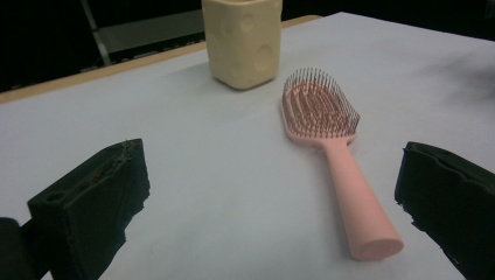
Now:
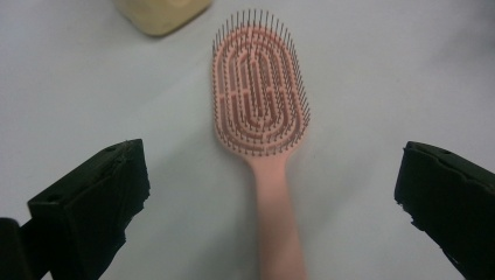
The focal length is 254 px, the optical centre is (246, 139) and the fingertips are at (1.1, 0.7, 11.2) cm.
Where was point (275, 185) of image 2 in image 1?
[344, 154]
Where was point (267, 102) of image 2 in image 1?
[325, 118]
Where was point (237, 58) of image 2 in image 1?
[301, 95]
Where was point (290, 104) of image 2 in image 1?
[342, 119]
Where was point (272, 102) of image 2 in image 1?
[328, 118]
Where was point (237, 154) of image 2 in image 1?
[308, 139]
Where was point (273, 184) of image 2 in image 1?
[343, 154]
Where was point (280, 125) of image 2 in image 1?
[337, 127]
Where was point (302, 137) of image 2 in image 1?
[355, 134]
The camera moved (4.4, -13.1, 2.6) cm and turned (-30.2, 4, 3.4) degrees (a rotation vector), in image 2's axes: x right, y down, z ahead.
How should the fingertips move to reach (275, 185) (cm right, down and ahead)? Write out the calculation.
Same point in image 1: (344, 154)
Lens distortion: small
Without the rotation = (344, 154) rotated by (30.2, -4, -3.4) degrees = (331, 6)
Parallax in y = 6 - 185 = -179 px
Pixels from centre = 6 - 139 = -133 px
Depth = (focal length * move down - pixels from centre * move ahead) / parallax = (254 * (-13.1) - (-133) * 2.6) / (-179) = (-3327.4 - (-345.8)) / (-179) = -2981.6 / (-179) = 16.7 cm
Right of the camera = (x - centre x) * depth / focal length = (275 - 246) * 16.7 / 254 = 1.9 cm
Down from the camera = (y - centre y) * depth / focal length = (185 - 139) * 16.7 / 254 = 3.0 cm
Offset = (right, down, depth) - fingertips = (1.9, 3.0, 16.7) - (1.1, 0.7, 11.2) = (0.8, 2.3, 5.5) cm
Between the fingers? no
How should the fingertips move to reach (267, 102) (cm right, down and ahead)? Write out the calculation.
Same point in image 1: (325, 118)
Lens distortion: small
Without the rotation = (325, 118) rotated by (30.2, -4, -3.4) degrees = (314, -42)
Parallax in y = -42 - 102 = -144 px
Pixels from centre = -42 - 139 = -181 px
Depth = (focal length * move down - pixels from centre * move ahead) / parallax = (254 * (-13.1) - (-181) * 2.6) / (-144) = (-3327.4 - (-470.6)) / (-144) = -2856.8 / (-144) = 19.8 cm
Right of the camera = (x - centre x) * depth / focal length = (267 - 246) * 19.8 / 254 = 1.6 cm
Down from the camera = (y - centre y) * depth / focal length = (102 - 139) * 19.8 / 254 = -2.9 cm
Offset = (right, down, depth) - fingertips = (1.6, -2.9, 19.8) - (1.1, 0.7, 11.2) = (0.5, -3.6, 8.6) cm
Between the fingers? no
